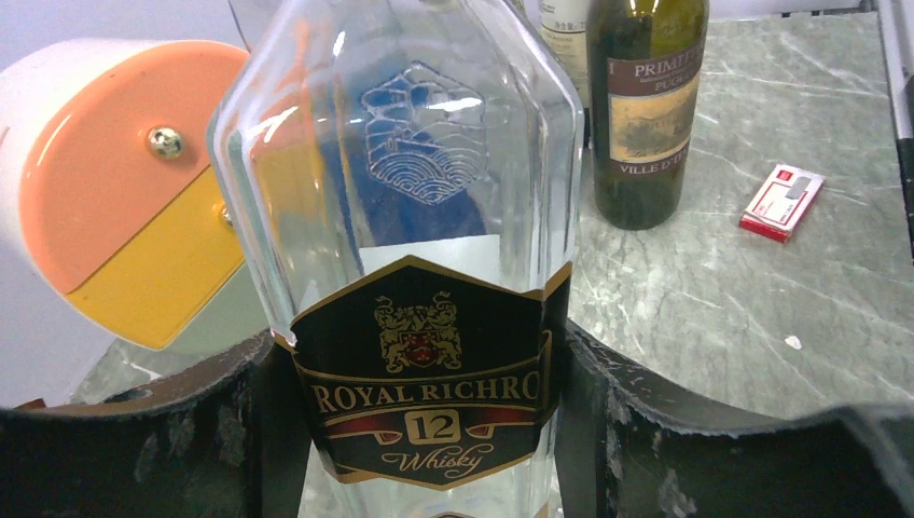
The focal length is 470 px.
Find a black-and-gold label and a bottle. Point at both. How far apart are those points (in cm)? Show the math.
Black-and-gold label: at (427, 350), depth ≈ 9.9 cm
Bottle: at (646, 32), depth ≈ 27.8 cm
Offset across the image ≈ 19.8 cm
Depth offset = 27.8 − 9.9 = 17.9 cm
Distance = √(offset across the image² + depth offset²) = √(19.8² + 17.9²) = 26.7 cm
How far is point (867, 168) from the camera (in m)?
0.392
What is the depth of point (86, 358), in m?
0.495
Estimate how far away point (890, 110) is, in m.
0.421
